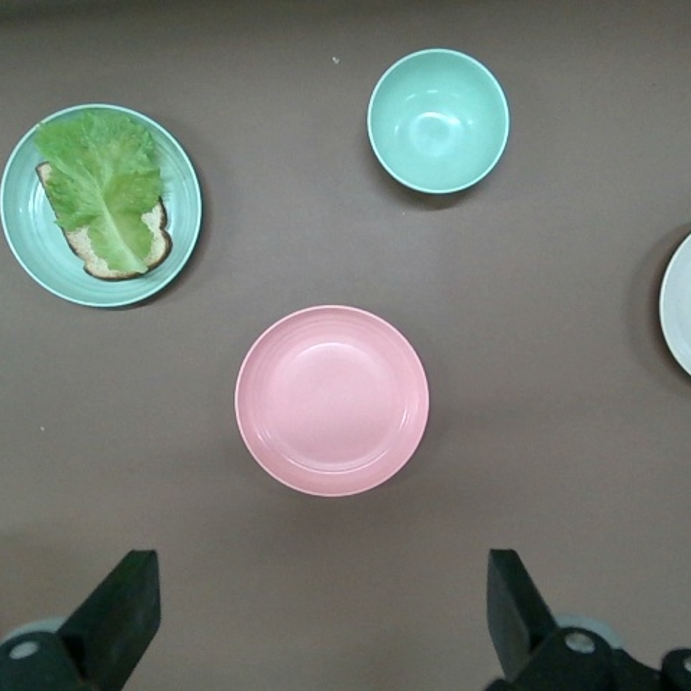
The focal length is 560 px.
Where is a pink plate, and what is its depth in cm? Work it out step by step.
Pixel: (331, 400)
Edge pixels: (235, 400), (429, 400)
Size in pixels = 429 - 235 = 194 px
True size ~ 19.6 cm
Distance from the camera = focal length * true size / size in pixels = 560 * 19.6 / 194 = 56.6 cm
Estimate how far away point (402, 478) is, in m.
0.599
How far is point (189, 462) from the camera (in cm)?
59.3
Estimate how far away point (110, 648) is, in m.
0.121
